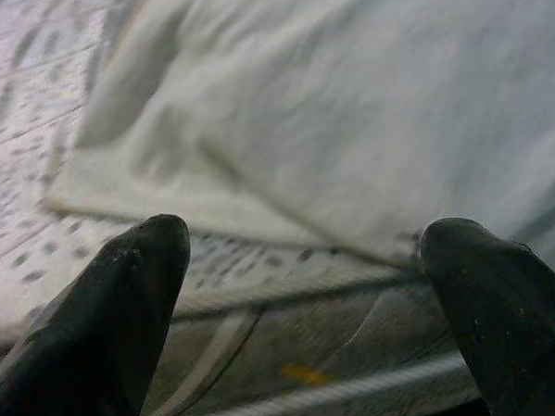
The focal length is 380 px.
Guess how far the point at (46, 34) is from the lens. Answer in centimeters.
42.7 cm.
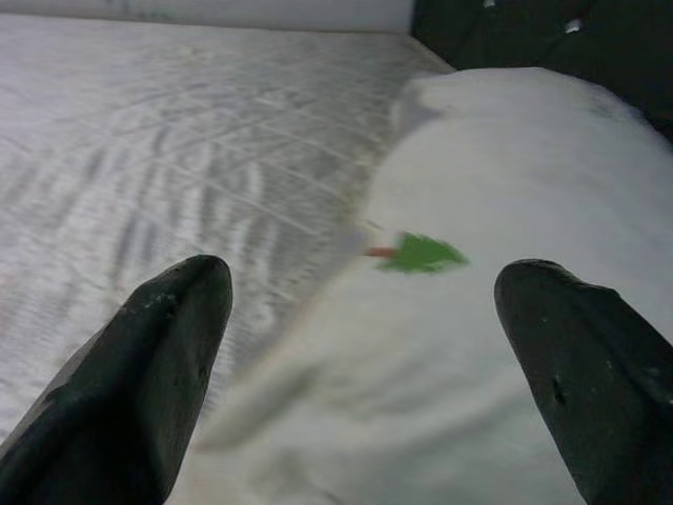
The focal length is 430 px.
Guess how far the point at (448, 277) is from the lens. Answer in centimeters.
24.4 cm.
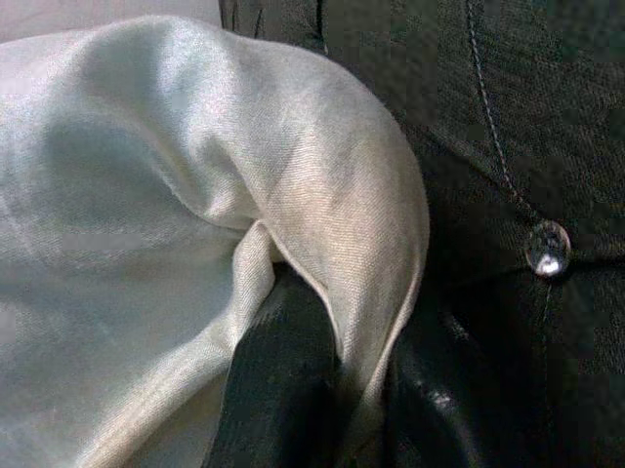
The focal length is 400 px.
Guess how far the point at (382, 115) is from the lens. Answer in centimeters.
6.9 cm.
